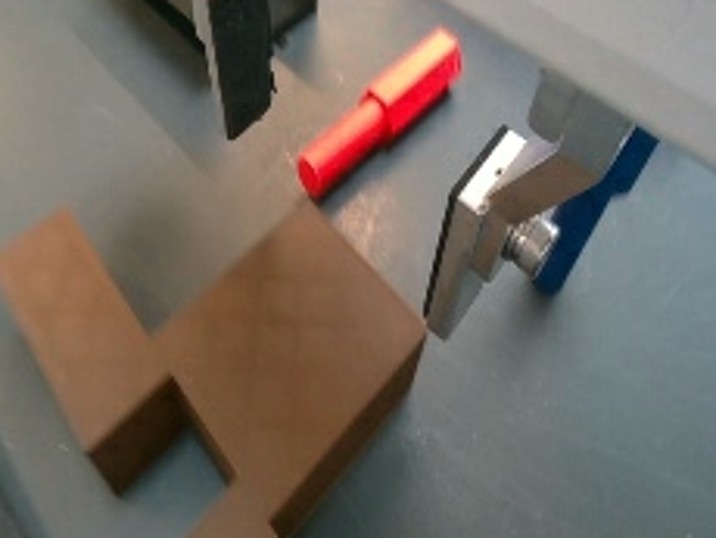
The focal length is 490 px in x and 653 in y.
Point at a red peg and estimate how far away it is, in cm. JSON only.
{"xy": [378, 110], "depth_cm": 22.9}
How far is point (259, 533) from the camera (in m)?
0.133
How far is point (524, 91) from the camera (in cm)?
26.2
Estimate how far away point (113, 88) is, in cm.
26.0
